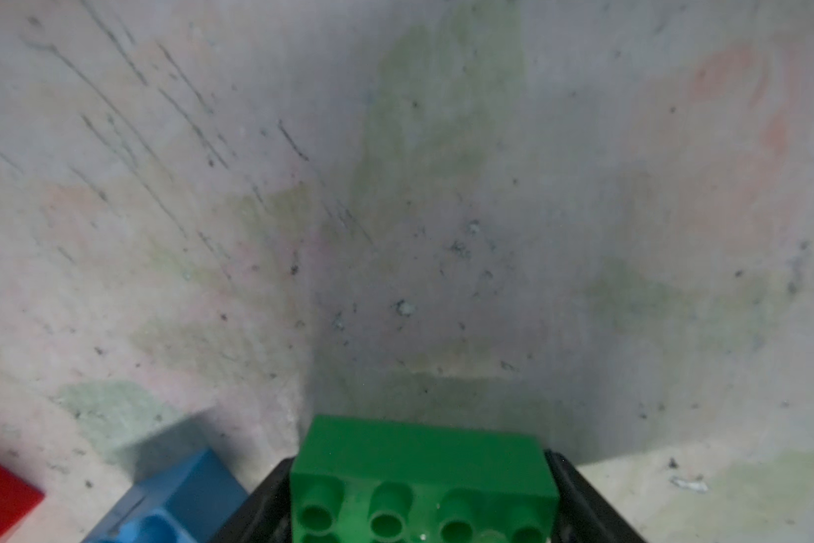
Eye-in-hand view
- What's the range from the camera to the green brick? (in inches) Roughly is fine. Reply in plain English.
- The green brick lies at roughly 3 inches from the camera.
